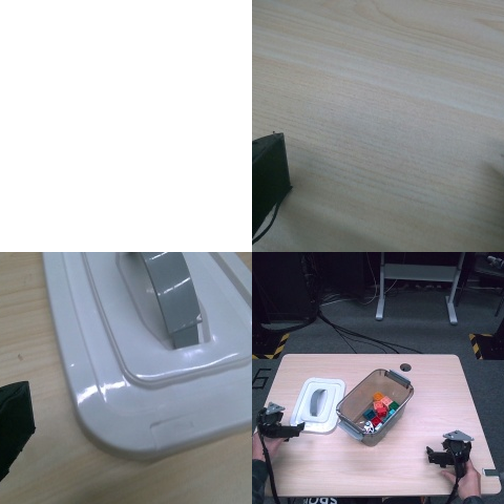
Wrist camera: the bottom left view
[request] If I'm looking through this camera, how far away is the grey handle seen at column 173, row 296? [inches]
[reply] 5.7
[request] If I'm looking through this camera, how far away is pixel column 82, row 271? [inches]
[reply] 7.7
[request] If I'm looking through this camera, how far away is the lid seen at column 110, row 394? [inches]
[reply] 5.5
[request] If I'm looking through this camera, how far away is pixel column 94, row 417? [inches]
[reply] 5.1
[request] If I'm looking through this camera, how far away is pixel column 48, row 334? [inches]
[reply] 6.7
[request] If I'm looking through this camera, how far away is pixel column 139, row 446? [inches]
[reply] 4.9
